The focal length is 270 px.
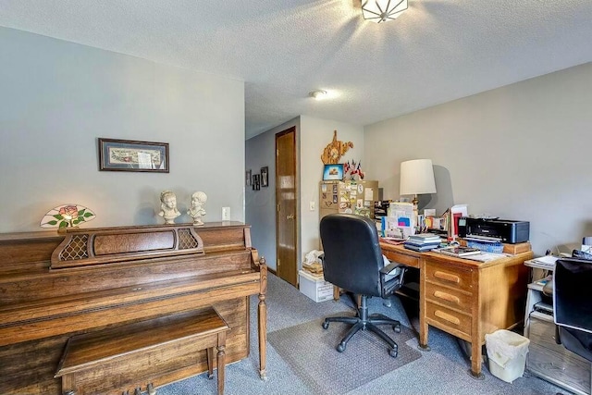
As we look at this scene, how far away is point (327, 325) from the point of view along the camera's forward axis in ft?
8.17

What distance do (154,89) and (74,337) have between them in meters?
1.65

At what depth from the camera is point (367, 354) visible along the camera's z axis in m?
2.09

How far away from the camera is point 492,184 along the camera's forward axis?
2547 millimetres

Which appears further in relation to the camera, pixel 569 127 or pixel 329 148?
pixel 329 148

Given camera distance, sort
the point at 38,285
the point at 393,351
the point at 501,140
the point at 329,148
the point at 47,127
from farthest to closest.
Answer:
the point at 329,148 > the point at 501,140 > the point at 393,351 > the point at 47,127 > the point at 38,285

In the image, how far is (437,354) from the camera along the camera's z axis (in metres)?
2.09

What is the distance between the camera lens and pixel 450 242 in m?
2.43

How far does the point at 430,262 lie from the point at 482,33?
5.16 ft

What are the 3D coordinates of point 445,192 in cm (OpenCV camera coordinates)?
(160, -5, 295)

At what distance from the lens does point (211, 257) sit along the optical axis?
1756 mm

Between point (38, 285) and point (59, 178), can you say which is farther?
point (59, 178)

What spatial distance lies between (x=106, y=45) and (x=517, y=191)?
3355 mm

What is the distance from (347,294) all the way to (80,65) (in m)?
3.26

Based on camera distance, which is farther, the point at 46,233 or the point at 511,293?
the point at 511,293

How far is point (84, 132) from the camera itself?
1.81 m

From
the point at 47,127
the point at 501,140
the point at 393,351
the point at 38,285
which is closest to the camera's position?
the point at 38,285

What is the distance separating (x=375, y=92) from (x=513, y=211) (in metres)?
1.63

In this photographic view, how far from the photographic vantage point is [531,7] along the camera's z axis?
1.41 m

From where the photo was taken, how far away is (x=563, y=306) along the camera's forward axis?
137cm

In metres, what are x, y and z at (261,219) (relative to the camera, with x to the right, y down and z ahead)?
(-0.57, 0.37, 4.54)

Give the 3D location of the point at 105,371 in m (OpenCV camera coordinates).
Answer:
(-1.01, 0.92, 1.46)

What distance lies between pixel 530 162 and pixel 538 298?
3.58 ft
